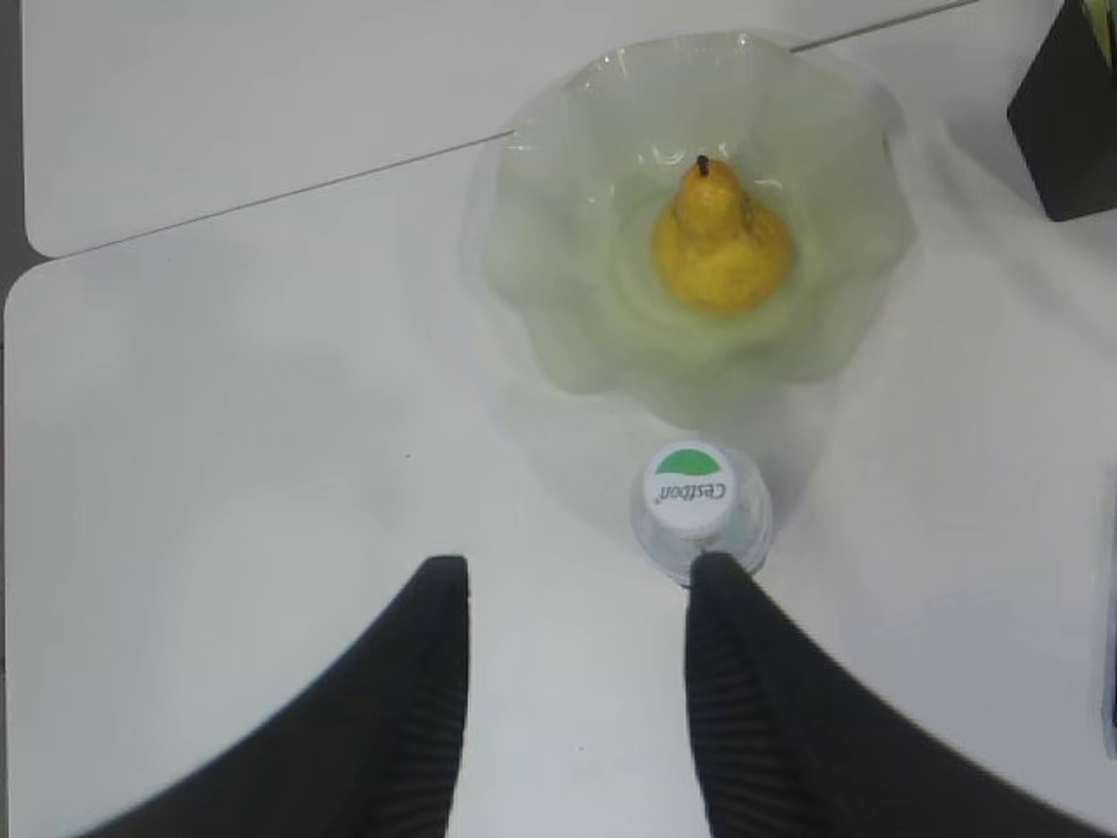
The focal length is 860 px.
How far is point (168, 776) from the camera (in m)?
0.482
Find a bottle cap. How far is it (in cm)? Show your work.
Position in the image: (688, 479)
Edges: (648, 468), (734, 511)
Size in the image = √((734 − 648)² + (511 − 468)²) = 96 px
Actual size ≈ 3.2 cm
Depth = focal length × actual size / size in the image = 860 × 3.2 / 96 = 28.7 cm
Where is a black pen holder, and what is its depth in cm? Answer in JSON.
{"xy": [1065, 105], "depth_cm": 41.9}
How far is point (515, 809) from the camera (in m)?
0.440
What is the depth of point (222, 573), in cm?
50.5
